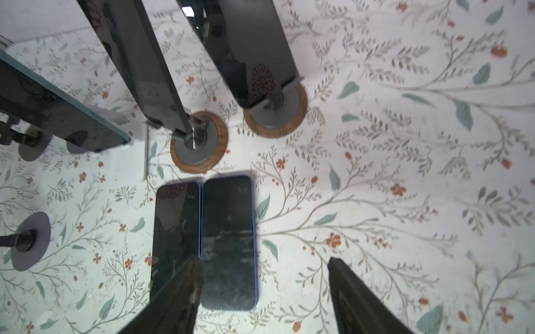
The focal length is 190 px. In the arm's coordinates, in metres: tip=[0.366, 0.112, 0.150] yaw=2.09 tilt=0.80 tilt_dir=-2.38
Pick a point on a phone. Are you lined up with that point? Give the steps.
Phone: pixel (227, 226)
Going straight down, the gripper lands at: (291, 243)
Error right in the image ≈ -0.079 m
Error up in the image ≈ 0.017 m
Image right, in the arm's axes = (cos(yaw), sin(yaw)) = (cos(2.09), sin(2.09)) = (-0.496, 0.868)
Image up, in the arm's axes = (-sin(yaw), cos(yaw)) = (-0.868, -0.496)
Move = error right × image right + error up × image up = -0.079 × (-0.496, 0.868) + 0.017 × (-0.868, -0.496) = (0.024, -0.077) m
New position = tip + move = (0.366, 0.112) + (0.024, -0.077) = (0.390, 0.035) m
Length of the move = √(0.024² + (-0.077)²) = 0.081 m
Lined up (within 0.02 m)? 0.081 ≥ 0.02, so no
